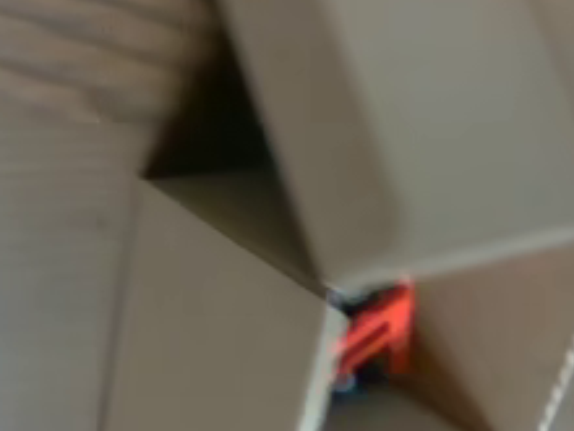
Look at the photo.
Tell me how far into the scene point (463, 71) sits, measured from the camera. [mm] No need to be exact. 330
depth of point (541, 319)
[mm] No need to be exact. 405
Let me know the depth of point (403, 275). [mm] No need to be exact. 243
Estimate the camera's range to point (256, 231). [mm] No need to be exact. 275
what depth is point (66, 210) at
[mm] No need to be exact. 289
What's the distance to point (37, 178) from the camera position in mm? No need to be exact. 276
